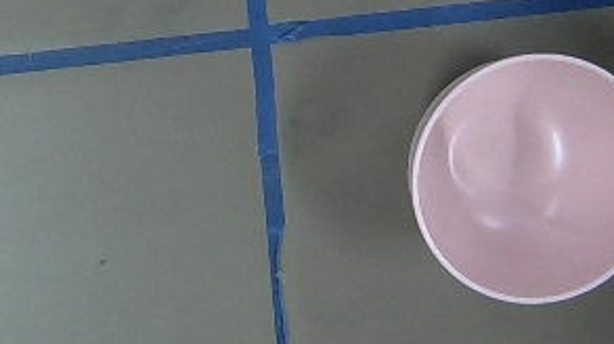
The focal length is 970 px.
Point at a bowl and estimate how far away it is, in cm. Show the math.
Pixel: (537, 152)
Opposite edges: (519, 57), (554, 300)
Apparent span = √((554 − 519)² + (300 − 57)²) = 246 px
Real span ≈ 12.0 cm
Depth = focal length × real span / apparent span = 970 × 12.0 / 246 = 47.3 cm
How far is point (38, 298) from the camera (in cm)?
51.0
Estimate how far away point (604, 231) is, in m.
0.483
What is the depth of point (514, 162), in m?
0.511
